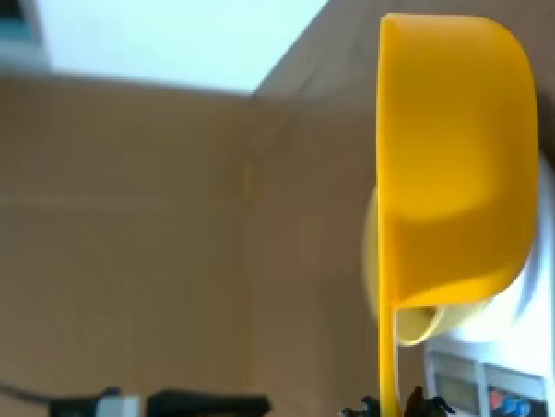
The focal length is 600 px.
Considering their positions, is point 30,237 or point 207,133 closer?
point 30,237

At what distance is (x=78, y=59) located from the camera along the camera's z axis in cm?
109.0

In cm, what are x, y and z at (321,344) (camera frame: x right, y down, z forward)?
(6.0, 17.8, 77.9)

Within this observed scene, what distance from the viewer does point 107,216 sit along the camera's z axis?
1.117 m

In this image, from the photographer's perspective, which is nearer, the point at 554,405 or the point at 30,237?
the point at 554,405

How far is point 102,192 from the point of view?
1.119m

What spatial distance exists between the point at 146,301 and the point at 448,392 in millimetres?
767

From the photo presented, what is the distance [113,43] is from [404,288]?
0.989 m

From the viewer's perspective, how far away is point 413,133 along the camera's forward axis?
0.096 meters

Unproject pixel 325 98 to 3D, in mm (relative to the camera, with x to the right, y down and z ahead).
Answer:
(66, -142, 789)

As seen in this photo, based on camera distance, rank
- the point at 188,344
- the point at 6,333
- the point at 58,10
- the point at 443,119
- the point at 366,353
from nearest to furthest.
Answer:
1. the point at 443,119
2. the point at 366,353
3. the point at 58,10
4. the point at 6,333
5. the point at 188,344

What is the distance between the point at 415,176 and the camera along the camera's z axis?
9.5 cm

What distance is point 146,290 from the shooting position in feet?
3.669

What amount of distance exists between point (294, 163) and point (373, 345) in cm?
36.9

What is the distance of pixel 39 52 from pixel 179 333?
527 millimetres

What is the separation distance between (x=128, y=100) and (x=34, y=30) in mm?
201

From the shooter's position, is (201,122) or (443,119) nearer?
(443,119)

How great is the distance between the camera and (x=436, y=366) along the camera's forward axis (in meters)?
0.455

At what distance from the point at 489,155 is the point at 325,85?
2.331 feet

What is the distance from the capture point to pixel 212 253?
1.155 metres

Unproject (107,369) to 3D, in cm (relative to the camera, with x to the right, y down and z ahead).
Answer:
(-28.8, 28.3, 108.9)

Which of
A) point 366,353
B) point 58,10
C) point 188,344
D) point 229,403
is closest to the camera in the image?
point 229,403

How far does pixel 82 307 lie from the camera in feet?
3.574
